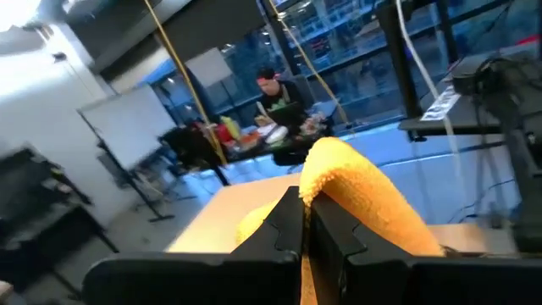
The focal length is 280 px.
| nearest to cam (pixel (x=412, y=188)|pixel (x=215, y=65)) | Pixel (x=412, y=188). |
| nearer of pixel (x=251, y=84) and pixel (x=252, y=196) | Pixel (x=252, y=196). |
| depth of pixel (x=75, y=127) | 4.04 m. |
